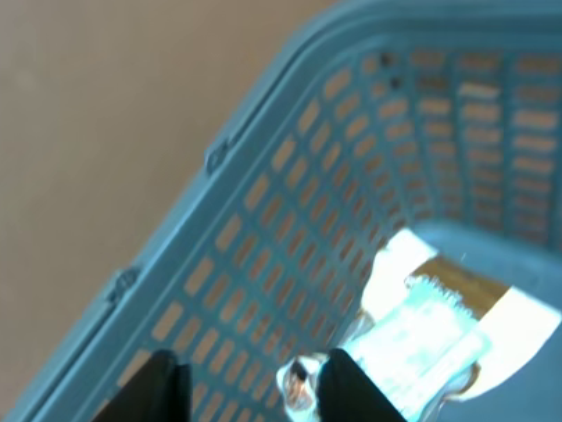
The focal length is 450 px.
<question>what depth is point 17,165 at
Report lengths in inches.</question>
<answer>13.4 inches</answer>
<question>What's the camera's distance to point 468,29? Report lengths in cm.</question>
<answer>29.6 centimeters</answer>
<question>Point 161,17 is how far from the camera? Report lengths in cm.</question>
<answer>40.8 centimeters</answer>
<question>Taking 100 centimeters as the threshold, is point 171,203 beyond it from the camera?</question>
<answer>No</answer>
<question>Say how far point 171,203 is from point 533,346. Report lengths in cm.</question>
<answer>35.5 centimeters</answer>
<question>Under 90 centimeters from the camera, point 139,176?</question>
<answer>Yes</answer>
